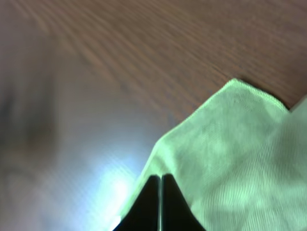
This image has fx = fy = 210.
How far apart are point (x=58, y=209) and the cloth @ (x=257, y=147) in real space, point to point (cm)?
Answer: Roughly 27.4 centimetres
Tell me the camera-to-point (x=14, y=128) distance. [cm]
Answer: Roughly 33.8 centimetres
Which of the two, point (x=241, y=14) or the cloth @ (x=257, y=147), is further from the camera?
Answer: Point (x=241, y=14)
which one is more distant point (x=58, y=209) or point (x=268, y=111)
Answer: Point (x=58, y=209)
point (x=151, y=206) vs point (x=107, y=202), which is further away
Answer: Point (x=107, y=202)
